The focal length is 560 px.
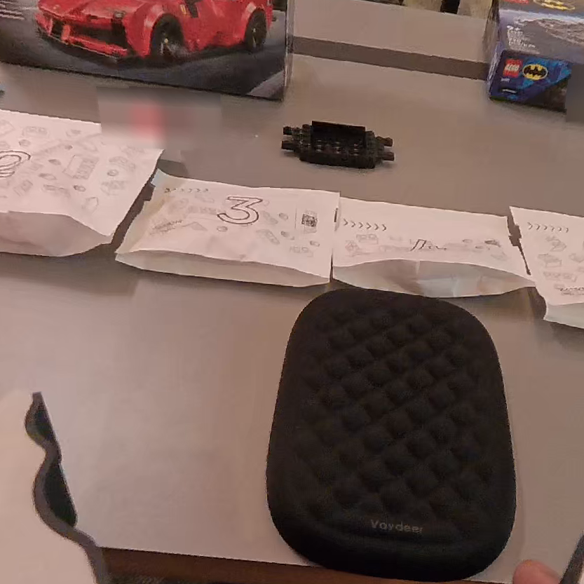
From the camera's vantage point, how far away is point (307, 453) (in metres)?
0.266

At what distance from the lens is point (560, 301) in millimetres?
359

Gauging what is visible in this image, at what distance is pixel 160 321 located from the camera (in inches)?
14.04

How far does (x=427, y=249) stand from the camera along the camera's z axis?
16.23 inches

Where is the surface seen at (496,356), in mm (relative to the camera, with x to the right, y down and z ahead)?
(124, 41, 326)

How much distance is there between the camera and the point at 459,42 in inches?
28.88

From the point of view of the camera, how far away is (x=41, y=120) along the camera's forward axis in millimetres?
478

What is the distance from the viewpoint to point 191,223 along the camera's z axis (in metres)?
0.399

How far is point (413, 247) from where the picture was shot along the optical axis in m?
0.421

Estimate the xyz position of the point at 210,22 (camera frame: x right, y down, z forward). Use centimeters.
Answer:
(-6.4, -21.8, 54.5)

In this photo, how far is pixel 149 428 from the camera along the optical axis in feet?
0.971

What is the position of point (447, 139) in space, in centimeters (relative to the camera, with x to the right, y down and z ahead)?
(14.9, -13.4, 55.5)
